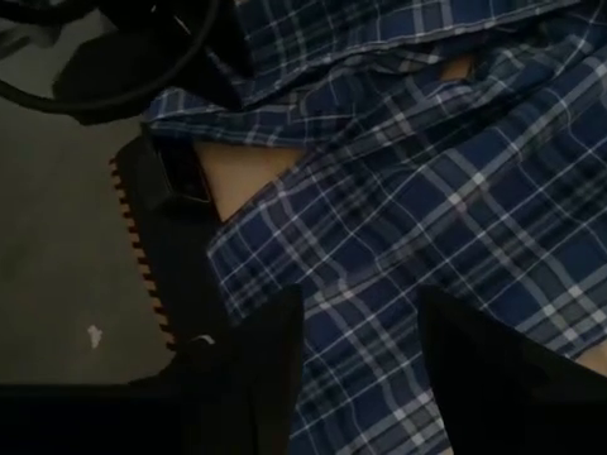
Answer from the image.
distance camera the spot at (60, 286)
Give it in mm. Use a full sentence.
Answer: The depth of the spot at (60, 286) is 1611 mm.
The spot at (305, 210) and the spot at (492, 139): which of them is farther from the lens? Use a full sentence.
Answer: Of the spot at (305, 210) and the spot at (492, 139), the camera is farther from the spot at (305, 210).
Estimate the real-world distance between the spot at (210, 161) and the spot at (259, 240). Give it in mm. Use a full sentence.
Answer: From the spot at (210, 161) to the spot at (259, 240) it is 92 mm.
